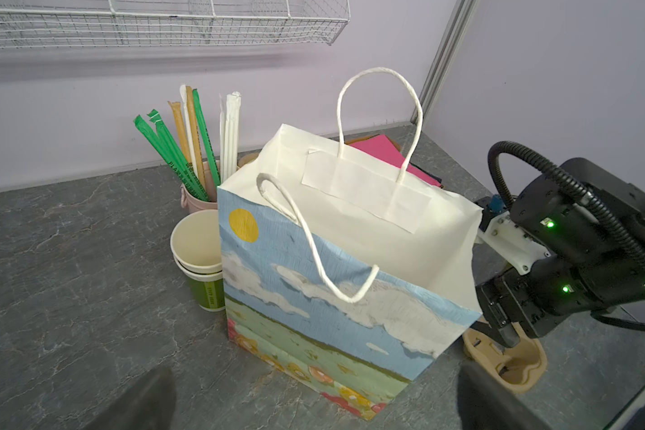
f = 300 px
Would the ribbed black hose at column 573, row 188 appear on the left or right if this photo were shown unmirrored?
Right.

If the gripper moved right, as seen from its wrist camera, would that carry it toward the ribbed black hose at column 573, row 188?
Yes.

